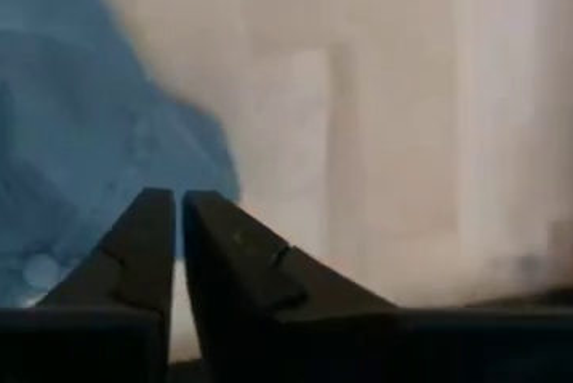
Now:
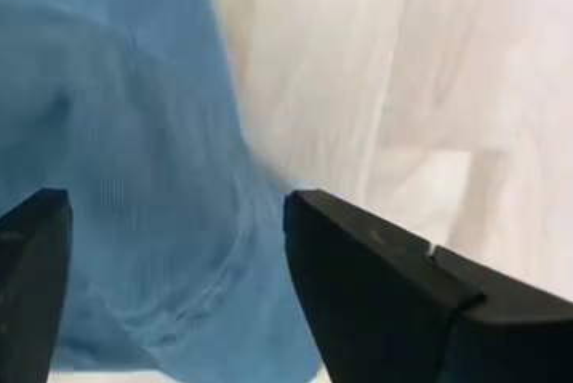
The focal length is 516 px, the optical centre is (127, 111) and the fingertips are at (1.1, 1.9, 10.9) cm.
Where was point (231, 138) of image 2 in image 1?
[131, 83]
